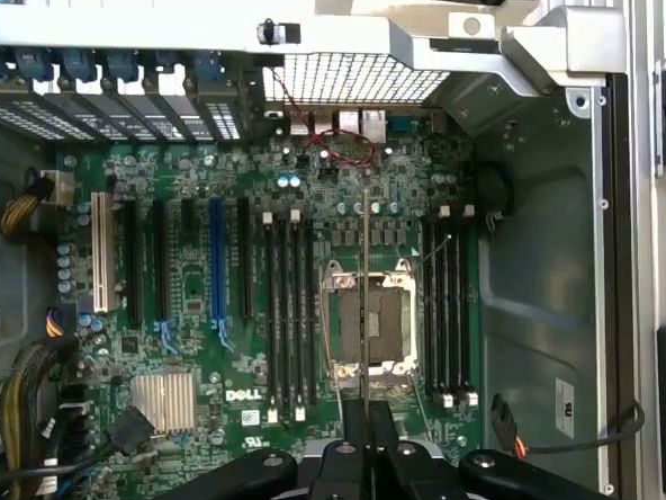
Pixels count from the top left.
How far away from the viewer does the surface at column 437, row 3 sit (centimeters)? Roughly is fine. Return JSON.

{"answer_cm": 36}

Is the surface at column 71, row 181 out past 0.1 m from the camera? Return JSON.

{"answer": true}

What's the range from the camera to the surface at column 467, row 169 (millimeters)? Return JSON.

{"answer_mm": 363}

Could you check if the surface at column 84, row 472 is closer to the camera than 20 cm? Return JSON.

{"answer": false}

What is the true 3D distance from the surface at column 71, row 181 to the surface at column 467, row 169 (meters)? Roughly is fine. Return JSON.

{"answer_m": 0.31}

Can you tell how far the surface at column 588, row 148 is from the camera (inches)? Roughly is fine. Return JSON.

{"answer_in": 8}

